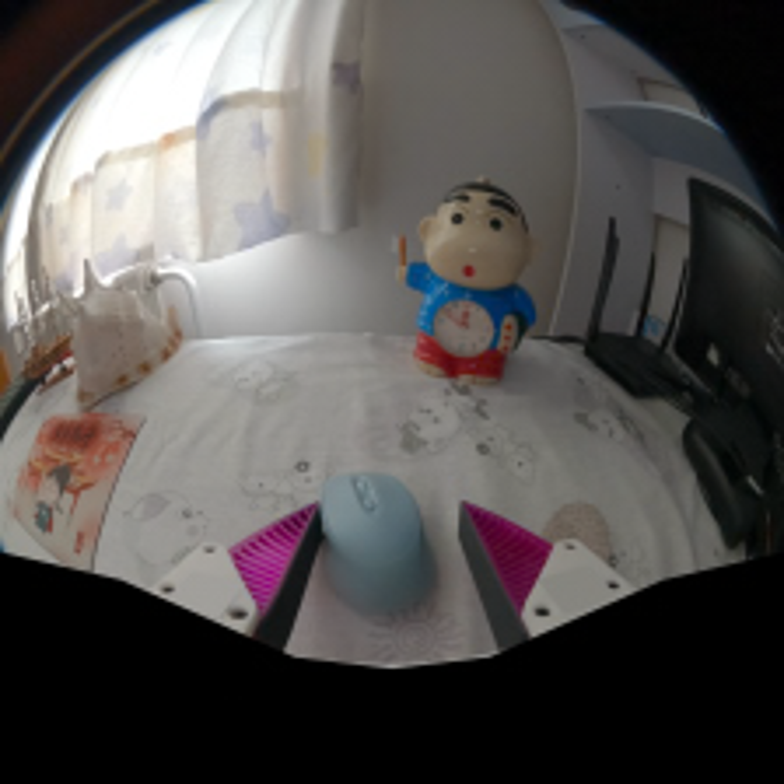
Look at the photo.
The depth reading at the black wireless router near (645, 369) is 345 millimeters.
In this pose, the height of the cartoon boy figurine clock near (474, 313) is 201 millimeters.
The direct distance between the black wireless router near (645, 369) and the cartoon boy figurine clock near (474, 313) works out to 315 millimeters.
